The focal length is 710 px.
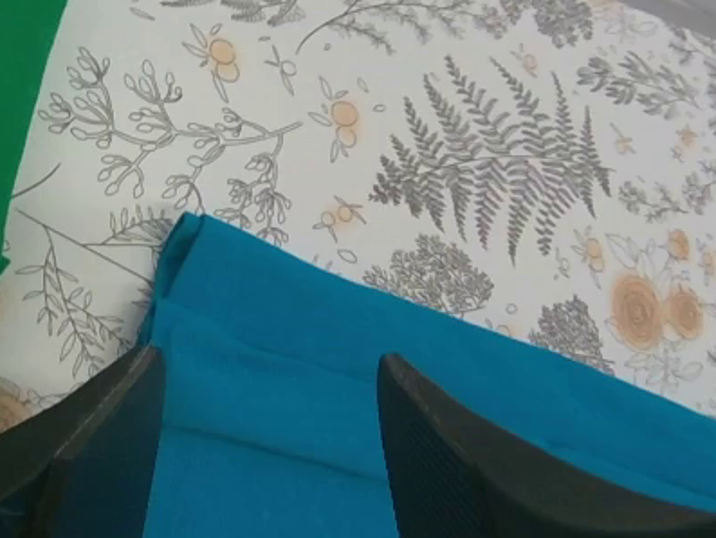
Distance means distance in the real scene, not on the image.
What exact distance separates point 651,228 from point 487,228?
0.400ft

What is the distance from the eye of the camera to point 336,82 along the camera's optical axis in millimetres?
301

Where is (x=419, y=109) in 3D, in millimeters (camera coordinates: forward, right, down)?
(325, 27, -72)

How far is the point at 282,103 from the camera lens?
28.3 centimetres

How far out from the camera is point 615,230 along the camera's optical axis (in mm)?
388

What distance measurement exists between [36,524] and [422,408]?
0.190ft

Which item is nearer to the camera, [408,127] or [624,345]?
[408,127]

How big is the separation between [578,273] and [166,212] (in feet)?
0.699

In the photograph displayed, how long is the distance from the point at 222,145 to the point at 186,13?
0.053 metres

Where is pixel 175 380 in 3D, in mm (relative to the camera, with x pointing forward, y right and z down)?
(223, -59, 36)

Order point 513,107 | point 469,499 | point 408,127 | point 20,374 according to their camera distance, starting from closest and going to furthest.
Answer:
point 469,499 → point 20,374 → point 408,127 → point 513,107

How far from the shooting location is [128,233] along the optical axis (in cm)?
23.8

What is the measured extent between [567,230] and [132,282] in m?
0.224

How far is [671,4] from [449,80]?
0.217 meters

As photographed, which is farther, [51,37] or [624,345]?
[624,345]

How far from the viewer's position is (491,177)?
343mm

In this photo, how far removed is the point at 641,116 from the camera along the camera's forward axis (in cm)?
41.8

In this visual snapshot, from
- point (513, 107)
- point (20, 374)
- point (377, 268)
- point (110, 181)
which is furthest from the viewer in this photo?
point (513, 107)

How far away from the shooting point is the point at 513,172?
35.1cm

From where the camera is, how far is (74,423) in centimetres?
9.6

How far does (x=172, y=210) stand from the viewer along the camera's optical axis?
0.814 feet

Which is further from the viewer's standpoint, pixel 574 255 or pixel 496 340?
pixel 574 255

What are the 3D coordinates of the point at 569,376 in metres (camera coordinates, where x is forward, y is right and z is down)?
(0.334, 0.095, 0.049)
